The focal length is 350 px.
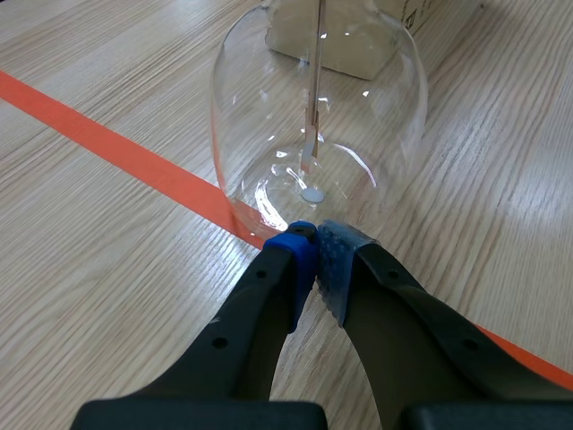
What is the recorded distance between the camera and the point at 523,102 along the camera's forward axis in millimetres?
233

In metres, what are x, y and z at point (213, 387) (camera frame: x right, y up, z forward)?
(-0.012, -0.026, 0.056)

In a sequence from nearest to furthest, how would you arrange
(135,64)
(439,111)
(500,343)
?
1. (500,343)
2. (439,111)
3. (135,64)

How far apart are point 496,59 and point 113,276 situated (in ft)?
0.97

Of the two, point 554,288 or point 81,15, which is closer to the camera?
point 554,288

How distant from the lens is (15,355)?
0.499 feet

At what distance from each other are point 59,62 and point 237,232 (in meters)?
0.22

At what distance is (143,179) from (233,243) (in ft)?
0.23

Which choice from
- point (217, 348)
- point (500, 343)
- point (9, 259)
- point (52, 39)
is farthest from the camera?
point (52, 39)

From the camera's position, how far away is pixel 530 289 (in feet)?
0.53

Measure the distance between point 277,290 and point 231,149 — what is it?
14.6 centimetres

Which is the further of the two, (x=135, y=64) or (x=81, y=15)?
(x=81, y=15)

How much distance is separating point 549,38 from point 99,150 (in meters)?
0.34

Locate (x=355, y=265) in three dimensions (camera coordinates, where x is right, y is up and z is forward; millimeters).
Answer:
(19, -12, 99)

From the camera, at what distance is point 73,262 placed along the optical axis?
176 millimetres

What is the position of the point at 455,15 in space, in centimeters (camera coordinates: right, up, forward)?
(14.0, 17.5, 29.5)

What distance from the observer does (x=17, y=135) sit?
0.752 feet

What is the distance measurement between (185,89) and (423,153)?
16.9 centimetres

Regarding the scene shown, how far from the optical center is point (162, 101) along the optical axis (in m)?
0.24

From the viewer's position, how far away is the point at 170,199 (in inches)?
7.75

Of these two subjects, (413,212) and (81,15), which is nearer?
(413,212)

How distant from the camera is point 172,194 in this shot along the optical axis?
198 millimetres

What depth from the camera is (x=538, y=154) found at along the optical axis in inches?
8.17
